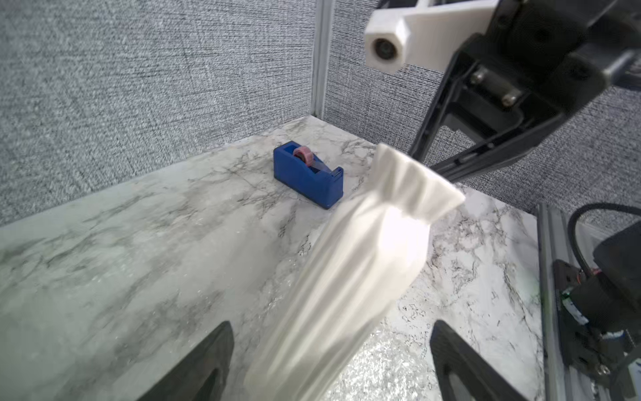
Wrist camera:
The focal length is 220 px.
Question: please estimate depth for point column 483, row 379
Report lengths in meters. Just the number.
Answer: 0.065

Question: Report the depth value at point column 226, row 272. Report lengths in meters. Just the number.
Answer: 0.308

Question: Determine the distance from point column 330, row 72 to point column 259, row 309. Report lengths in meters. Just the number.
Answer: 0.655

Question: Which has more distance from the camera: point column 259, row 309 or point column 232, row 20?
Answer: point column 232, row 20

